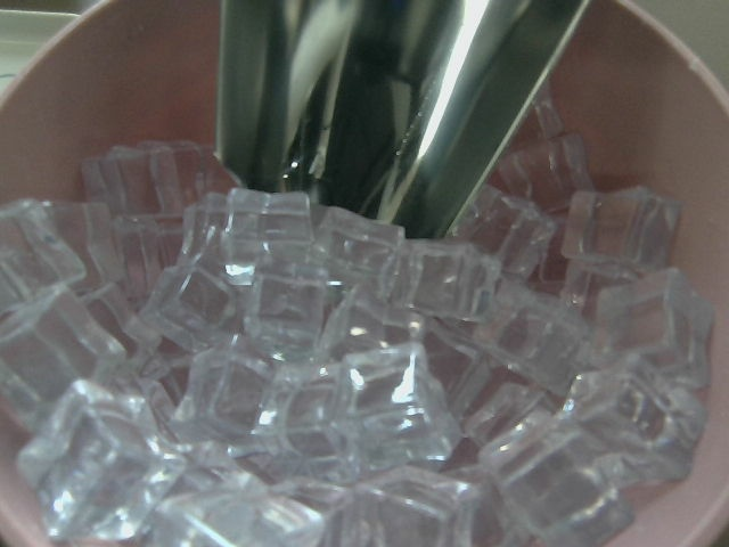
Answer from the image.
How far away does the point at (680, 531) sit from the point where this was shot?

11.0 centimeters

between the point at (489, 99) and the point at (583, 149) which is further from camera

the point at (583, 149)

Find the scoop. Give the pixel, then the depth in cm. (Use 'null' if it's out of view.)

(376, 103), 15.3 centimeters

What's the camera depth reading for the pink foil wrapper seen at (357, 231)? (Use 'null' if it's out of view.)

null

